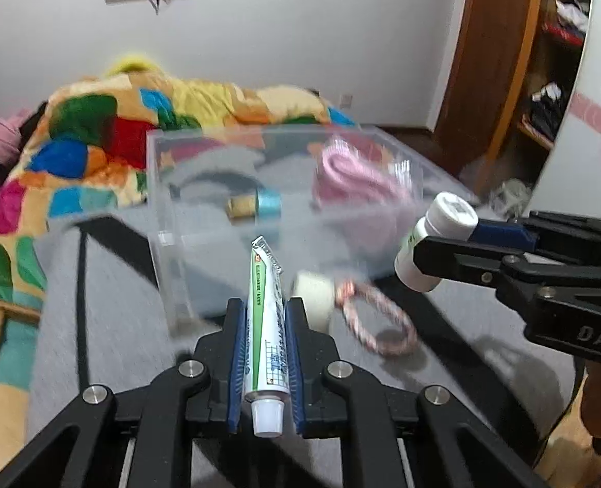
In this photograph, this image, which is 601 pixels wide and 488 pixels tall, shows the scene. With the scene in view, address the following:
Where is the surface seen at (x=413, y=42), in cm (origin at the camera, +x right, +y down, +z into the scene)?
(84.1, -139.3, 180.3)

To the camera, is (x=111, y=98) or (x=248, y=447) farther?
(x=111, y=98)

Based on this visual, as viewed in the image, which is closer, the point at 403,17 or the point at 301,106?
the point at 301,106

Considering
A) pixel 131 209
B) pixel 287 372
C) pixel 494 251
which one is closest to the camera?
pixel 287 372

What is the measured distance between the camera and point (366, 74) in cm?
186.7

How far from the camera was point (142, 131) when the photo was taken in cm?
60.0

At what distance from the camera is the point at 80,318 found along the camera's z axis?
0.177 metres

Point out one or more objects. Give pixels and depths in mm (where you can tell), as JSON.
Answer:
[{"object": "cream tape roll", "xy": [314, 301], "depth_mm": 186}, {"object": "colourful blanket", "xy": [101, 142], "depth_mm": 539}, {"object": "braided pink rope", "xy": [386, 323]}, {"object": "rug", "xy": [112, 298], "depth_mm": 197}]

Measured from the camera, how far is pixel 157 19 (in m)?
1.146

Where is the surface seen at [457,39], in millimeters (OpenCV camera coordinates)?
(1223, -1485, 1793)

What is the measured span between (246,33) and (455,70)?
1561 millimetres

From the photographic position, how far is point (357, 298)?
0.782 ft

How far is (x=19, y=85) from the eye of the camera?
970mm

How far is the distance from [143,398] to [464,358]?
0.704 feet

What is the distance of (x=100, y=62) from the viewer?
1.153 metres

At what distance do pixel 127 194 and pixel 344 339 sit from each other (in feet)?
1.603

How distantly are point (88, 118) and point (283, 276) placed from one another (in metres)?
0.592

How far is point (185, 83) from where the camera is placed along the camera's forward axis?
746 millimetres
